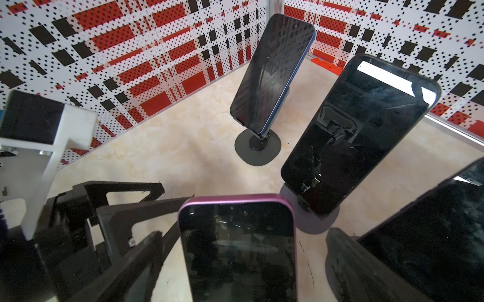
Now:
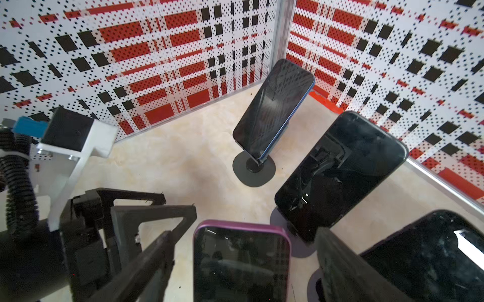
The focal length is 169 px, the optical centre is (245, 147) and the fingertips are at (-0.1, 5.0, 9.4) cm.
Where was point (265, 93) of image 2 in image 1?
[260, 58]
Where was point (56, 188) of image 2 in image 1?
[29, 189]
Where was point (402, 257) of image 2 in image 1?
[439, 221]
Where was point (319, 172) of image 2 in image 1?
[328, 140]
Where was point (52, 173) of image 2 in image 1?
[23, 172]
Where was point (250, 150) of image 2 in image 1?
[250, 125]
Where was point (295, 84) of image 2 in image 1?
[293, 42]
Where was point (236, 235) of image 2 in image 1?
[230, 210]
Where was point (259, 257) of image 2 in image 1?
[258, 232]
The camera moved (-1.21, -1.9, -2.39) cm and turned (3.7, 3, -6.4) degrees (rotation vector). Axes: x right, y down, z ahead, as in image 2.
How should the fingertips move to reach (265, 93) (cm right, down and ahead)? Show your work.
Match in image 1: (260, 58)
Lens distortion: small, but non-square pixels can throw off triangulation
Depth: about 27.6 cm
Right of the camera: about 3.2 cm
Down from the camera: about -8.2 cm
Offset = (right, down, depth) - fingertips = (3.2, -8.2, 27.6) - (-0.1, 5.0, 9.4) = (3.3, -13.2, 18.2) cm
Would the fingertips close on that exact spot? no
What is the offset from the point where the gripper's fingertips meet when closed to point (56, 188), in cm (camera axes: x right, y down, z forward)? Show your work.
Match in image 1: (29, 189)
Lens distortion: small
Corrected for the turn = (29, 189) rotated by (-3.7, -3, 6.4) degrees = (-4, 177)
Disparity in x = -4 - 56 = -60 px
Pixels from centre = -4 - 245 = -249 px
Depth = (focal length * move right - pixels from centre * move ahead) / disparity = (169 * (-1.21) - (-249) * (-2.39)) / (-60) = (-204.49 - 595.11) / (-60) = -799.6 / (-60) = 13.3 cm
Right of the camera = (x - centre x) * depth / focal length = (56 - 245) * 13.3 / 169 = -14.9 cm
Down from the camera = (y - centre y) * depth / focal length = (188 - 147) * 13.3 / 169 = 3.2 cm
Offset = (right, down, depth) - fingertips = (-14.9, 3.2, 13.3) - (-0.1, 5.0, 9.4) = (-14.8, -1.8, 3.9) cm
Would the fingertips close on that exact spot? no
